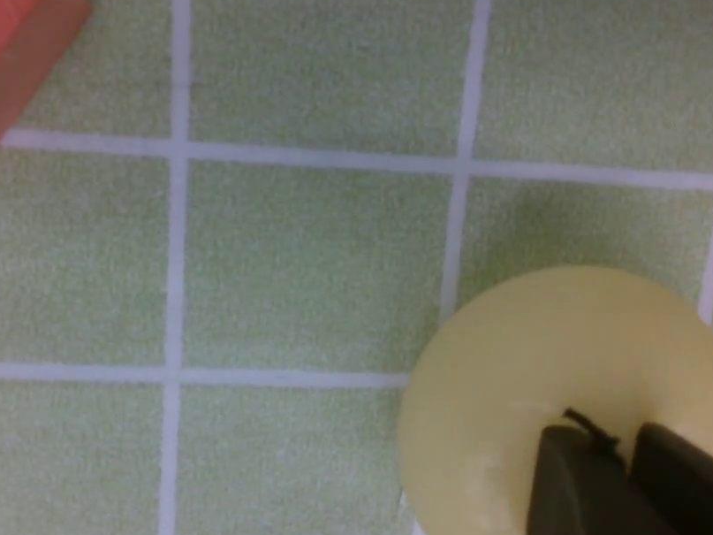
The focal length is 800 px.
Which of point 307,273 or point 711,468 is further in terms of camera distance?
point 307,273

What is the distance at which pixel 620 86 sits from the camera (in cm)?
14.1

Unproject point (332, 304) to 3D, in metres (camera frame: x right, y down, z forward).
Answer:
(-0.004, 0.007, 0.141)

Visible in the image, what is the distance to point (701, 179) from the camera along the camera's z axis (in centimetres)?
14.7

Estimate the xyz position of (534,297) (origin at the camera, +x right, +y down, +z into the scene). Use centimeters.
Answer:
(2.7, 0.5, 12.3)

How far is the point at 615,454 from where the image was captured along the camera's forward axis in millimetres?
110

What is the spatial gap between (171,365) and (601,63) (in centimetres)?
9.0

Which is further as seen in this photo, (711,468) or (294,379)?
(294,379)

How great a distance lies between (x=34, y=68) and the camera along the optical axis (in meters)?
0.11

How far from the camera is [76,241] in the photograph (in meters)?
0.13

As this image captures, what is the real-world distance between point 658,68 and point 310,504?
0.10 m

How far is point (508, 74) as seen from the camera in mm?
137

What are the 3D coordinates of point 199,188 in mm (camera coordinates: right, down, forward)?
(-26, -13, 133)

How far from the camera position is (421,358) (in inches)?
5.25

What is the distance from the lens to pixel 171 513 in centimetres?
14.5

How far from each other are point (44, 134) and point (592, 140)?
0.09m

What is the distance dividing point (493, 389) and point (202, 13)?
7.4 centimetres

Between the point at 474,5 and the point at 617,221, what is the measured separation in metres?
0.05

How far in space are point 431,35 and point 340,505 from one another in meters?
0.09

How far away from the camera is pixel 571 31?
13.7 centimetres

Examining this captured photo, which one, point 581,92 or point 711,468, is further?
point 581,92
